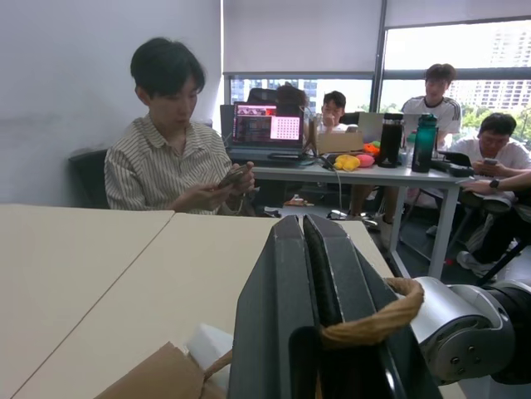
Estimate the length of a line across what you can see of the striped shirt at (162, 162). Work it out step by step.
True size: about 42.0 cm
Opposite edges: (105, 162), (230, 162)
Size in pixels = 230 - 105 = 125 px
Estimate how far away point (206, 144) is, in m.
1.135
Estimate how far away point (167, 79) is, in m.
0.880
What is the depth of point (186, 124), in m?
1.067
